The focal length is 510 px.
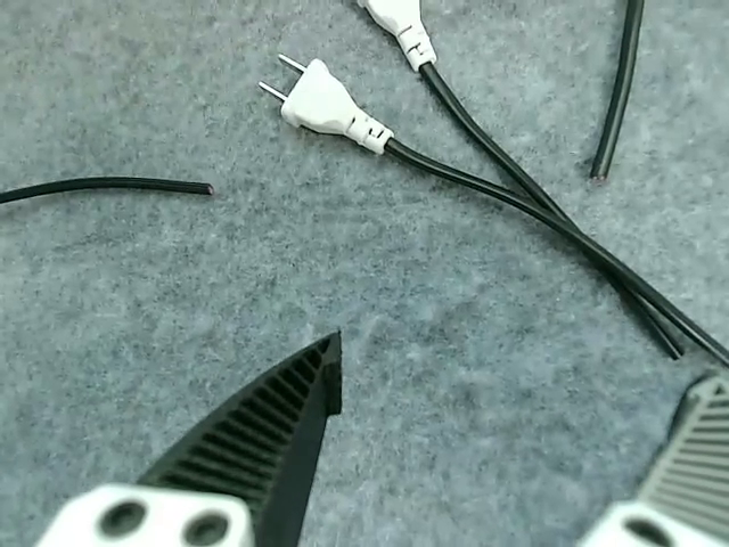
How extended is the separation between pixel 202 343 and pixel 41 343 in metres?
0.066

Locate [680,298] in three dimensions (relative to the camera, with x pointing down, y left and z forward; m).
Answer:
(0.008, -0.099, 0.161)

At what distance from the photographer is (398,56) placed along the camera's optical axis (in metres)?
0.191

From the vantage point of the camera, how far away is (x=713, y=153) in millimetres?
166

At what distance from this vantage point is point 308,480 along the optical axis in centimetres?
10.5

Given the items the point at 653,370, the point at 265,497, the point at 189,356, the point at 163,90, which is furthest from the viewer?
the point at 163,90

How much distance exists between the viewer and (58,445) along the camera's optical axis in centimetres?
18.8

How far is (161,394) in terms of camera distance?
18.4 cm

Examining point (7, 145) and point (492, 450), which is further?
point (7, 145)

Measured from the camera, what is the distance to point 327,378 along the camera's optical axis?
0.118 m

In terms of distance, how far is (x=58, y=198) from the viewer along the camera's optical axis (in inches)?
8.10

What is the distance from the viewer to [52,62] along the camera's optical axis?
21.8 cm

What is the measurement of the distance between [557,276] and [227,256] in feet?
0.378

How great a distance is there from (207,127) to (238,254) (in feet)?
0.174

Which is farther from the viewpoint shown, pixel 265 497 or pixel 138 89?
pixel 138 89

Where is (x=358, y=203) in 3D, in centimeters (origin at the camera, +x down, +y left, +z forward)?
(-2.5, 0.2, 18.4)

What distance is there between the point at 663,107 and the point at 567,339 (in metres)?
0.084

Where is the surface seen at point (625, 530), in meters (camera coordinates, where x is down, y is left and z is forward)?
(0.035, -0.035, 0.070)

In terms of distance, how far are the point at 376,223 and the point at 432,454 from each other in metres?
0.079

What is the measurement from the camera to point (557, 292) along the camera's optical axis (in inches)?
6.57

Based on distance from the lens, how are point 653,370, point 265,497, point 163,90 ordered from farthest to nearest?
point 163,90 > point 653,370 > point 265,497

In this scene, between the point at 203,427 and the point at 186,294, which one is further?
the point at 186,294

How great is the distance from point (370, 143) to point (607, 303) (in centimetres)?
9.4
